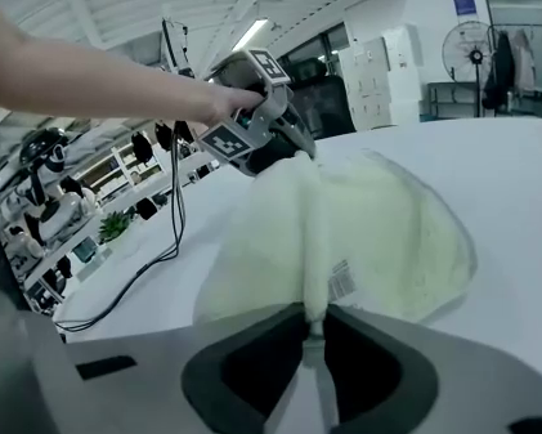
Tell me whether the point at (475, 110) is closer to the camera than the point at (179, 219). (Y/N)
N
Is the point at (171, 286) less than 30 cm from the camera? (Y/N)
Y
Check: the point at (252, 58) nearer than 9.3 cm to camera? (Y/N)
N
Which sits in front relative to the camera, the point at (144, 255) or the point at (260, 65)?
the point at (260, 65)
